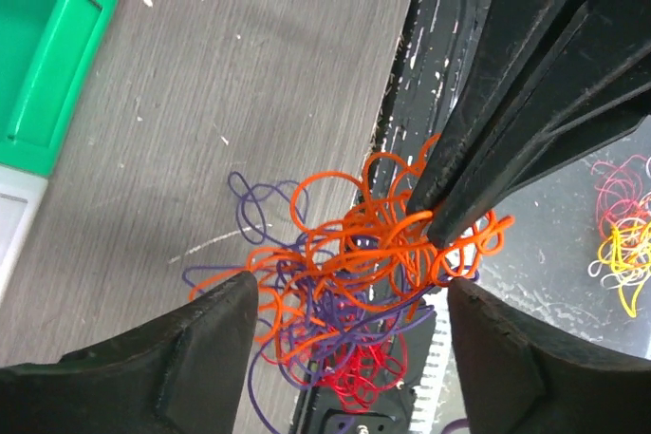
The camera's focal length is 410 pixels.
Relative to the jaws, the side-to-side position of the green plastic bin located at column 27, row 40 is 20 centimeters left.
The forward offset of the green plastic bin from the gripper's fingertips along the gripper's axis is 17 centimeters.
